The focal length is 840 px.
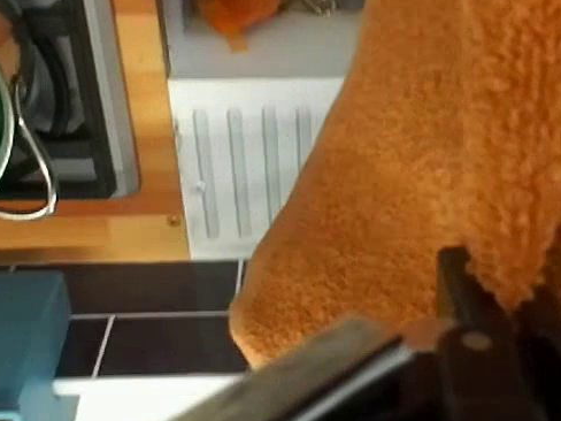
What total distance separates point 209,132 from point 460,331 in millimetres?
349

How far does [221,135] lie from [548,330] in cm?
34.8

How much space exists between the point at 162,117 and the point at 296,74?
7.5 cm

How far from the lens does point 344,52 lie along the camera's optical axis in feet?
1.56

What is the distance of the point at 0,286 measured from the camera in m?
0.44

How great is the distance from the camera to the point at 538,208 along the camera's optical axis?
0.493ft

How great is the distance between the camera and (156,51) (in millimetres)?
441

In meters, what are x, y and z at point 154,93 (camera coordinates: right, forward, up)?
(-0.065, 0.454, 0.062)

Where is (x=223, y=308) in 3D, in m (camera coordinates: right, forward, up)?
(-0.030, 0.465, -0.054)

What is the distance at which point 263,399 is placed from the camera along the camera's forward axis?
0.11 m

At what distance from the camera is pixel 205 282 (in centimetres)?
48.5

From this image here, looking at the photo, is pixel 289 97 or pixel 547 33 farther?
pixel 289 97

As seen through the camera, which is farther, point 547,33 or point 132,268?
point 132,268

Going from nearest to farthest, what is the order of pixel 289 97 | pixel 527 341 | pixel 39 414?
pixel 527 341, pixel 39 414, pixel 289 97

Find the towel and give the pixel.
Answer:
[421, 116]

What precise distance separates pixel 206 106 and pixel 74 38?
0.08 metres

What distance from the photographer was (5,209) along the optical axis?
0.46 meters

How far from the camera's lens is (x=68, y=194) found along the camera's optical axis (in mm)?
467
